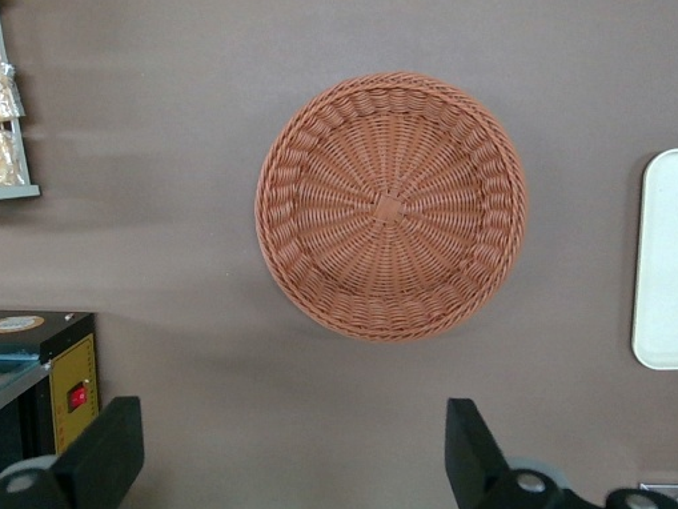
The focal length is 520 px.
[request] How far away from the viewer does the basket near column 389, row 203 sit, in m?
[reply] 0.596 metres
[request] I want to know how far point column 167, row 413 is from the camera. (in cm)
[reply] 66.8 centimetres
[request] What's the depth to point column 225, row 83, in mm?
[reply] 592 millimetres
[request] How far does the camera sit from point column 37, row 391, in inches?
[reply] 20.9 inches
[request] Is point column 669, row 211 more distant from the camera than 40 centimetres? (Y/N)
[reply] Y
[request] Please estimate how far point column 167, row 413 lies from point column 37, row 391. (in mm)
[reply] 176 millimetres
